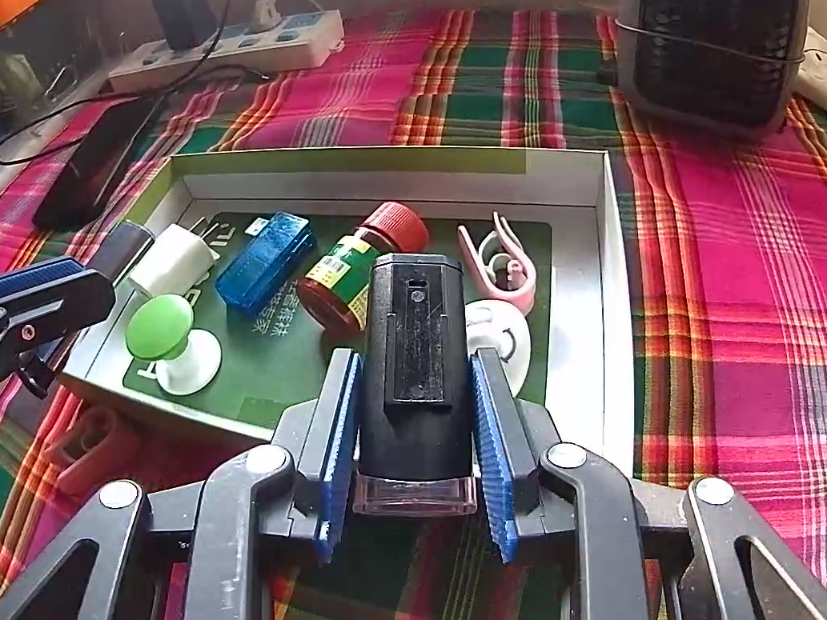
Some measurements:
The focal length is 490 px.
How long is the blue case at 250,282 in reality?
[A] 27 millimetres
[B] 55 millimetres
B
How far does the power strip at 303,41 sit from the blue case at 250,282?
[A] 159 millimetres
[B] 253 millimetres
B
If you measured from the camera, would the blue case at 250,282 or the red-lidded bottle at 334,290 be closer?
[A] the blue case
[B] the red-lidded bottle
B
